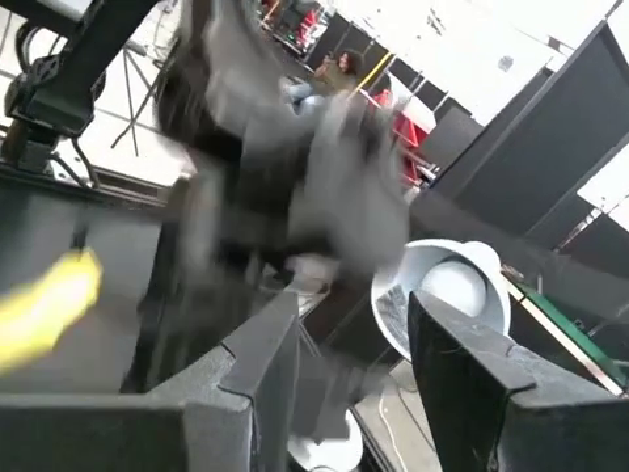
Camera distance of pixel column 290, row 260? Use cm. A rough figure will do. Pixel column 290, row 260 sits about 20 centimetres away.
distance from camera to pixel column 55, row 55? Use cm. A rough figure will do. Estimated at 49 centimetres.
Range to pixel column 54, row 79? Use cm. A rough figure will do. Its depth is about 48 centimetres.
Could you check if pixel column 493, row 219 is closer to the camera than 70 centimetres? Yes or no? No
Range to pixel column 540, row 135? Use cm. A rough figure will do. The depth is 141 centimetres.
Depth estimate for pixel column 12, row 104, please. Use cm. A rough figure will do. I'd estimate 51 centimetres.
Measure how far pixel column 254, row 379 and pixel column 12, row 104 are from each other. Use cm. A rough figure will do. Just about 61 centimetres.
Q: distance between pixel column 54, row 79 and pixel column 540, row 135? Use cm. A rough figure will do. Around 141 centimetres.
